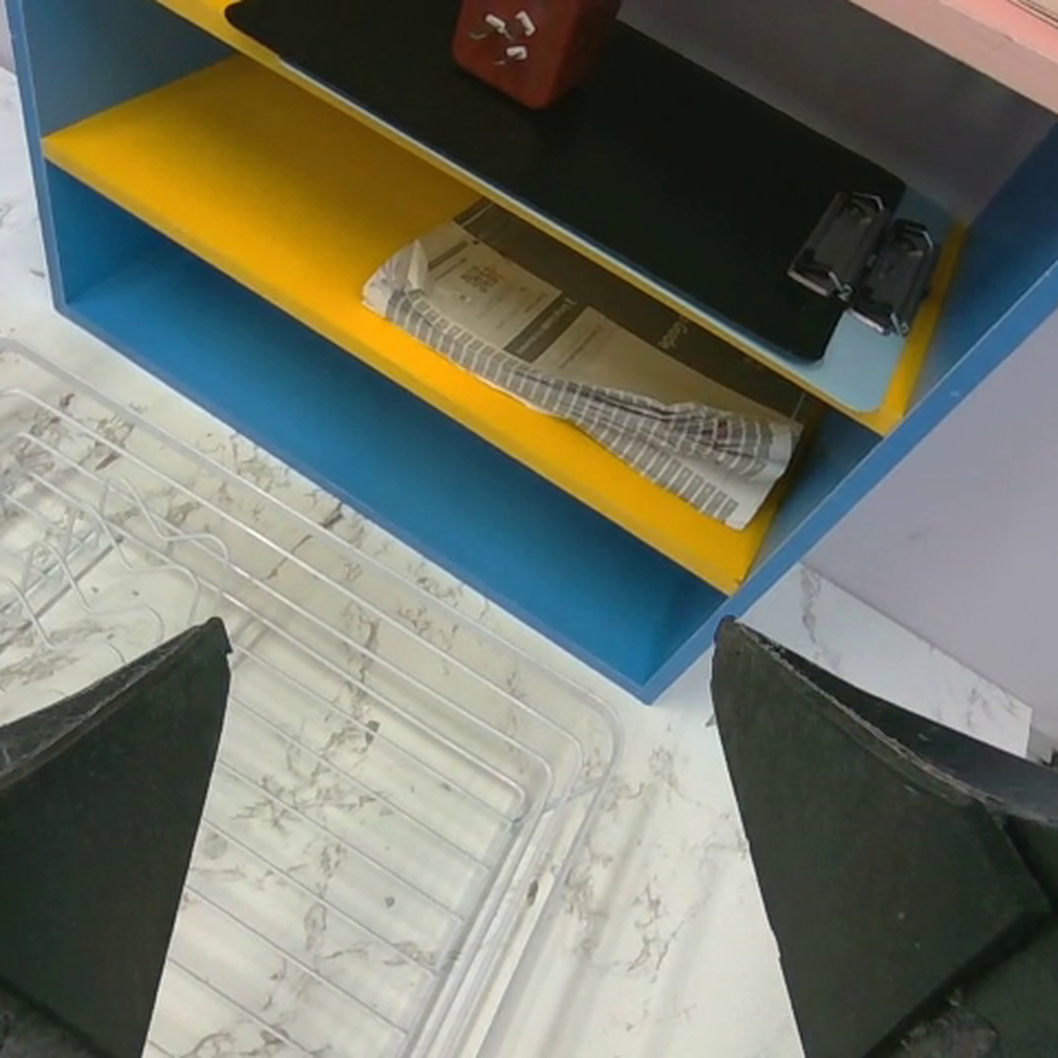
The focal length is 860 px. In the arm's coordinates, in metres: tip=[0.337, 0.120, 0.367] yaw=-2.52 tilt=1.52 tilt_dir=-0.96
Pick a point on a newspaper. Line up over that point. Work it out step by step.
Newspaper: at (534, 340)
Where the gripper would land: (280, 1000)
Offset right in the image ≈ 0.089 m
Offset up in the image ≈ 0.321 m
Image right, in the arm's axes = (cos(yaw), sin(yaw)) = (cos(-2.52), sin(-2.52)) = (-0.813, -0.582)
Image up, in the arm's axes = (-sin(yaw), cos(yaw)) = (0.582, -0.813)
Move = offset right × image right + offset up × image up = 0.089 × (-0.813, -0.582) + 0.321 × (0.582, -0.813) = (0.114, -0.313) m
Target = tip + move = (0.337, 0.120) + (0.114, -0.313) = (0.451, -0.193) m
Distance to move = √(0.114² + (-0.313)²) = 0.333 m
Lined up before moving (within 0.02 m)? 0.333 ≥ 0.02, so no
